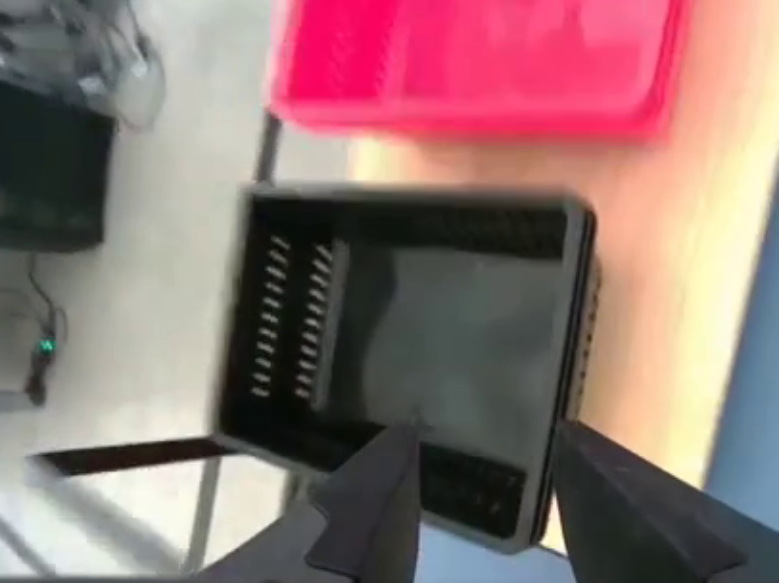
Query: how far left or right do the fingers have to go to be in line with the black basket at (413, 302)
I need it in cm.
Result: 1.8 cm left.
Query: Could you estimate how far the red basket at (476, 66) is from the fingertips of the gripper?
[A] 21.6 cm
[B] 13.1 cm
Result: [A]
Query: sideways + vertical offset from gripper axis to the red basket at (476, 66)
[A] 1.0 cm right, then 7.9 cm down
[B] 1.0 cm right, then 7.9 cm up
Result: [B]
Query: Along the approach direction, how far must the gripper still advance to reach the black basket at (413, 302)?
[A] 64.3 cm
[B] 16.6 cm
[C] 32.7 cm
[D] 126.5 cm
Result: [B]
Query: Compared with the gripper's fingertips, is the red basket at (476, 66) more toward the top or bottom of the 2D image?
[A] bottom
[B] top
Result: [B]
